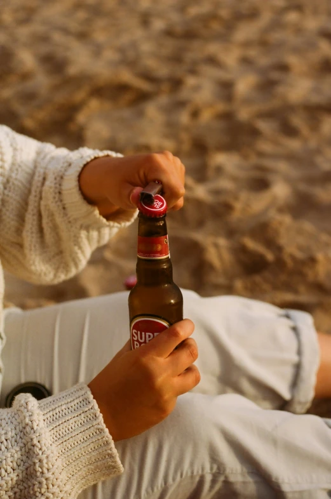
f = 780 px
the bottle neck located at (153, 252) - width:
3.2 centimeters
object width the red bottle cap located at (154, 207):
2.7 centimeters
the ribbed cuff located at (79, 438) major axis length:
9.8 centimeters
